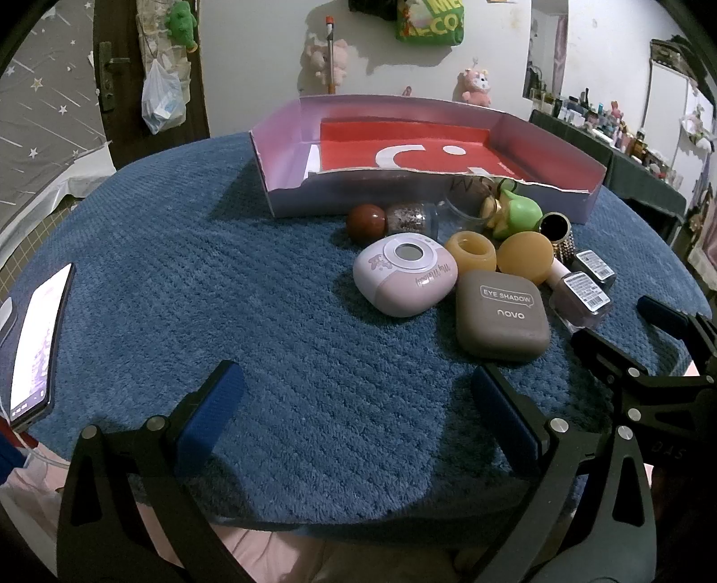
### From where the camera sits, does the spot at x=132, y=300 lie nearer than the spot at x=295, y=67? Yes or no?
yes

### What's the distance to the spot at x=402, y=287 from the camera position?
12.3 centimetres

### What is the distance between the camera and the spot at x=289, y=94?
110.9 centimetres

### How far does the camera sit from the spot at x=309, y=317?
13.5 centimetres

### i need the depth for the spot at x=162, y=135
77.1 centimetres

### Now find how far the spot at x=402, y=287 is from the spot at x=336, y=127.
29.8 centimetres

### Can you estimate how far the spot at x=295, y=67 is from the spot at x=132, y=300?
141.0 centimetres

